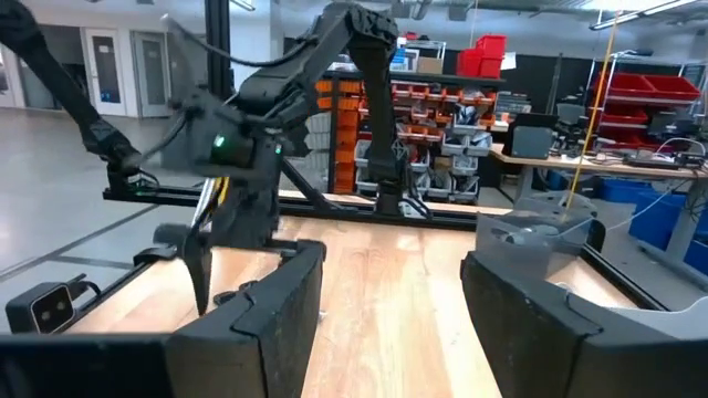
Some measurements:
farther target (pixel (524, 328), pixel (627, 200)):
pixel (627, 200)
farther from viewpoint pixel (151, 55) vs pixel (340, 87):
pixel (151, 55)
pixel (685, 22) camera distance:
4.44 meters
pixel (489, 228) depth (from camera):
0.61 meters
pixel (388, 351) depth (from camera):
0.40 meters
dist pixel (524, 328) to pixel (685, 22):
6.38 meters
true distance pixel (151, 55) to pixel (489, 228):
5.96 meters
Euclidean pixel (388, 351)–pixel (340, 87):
2.58 meters
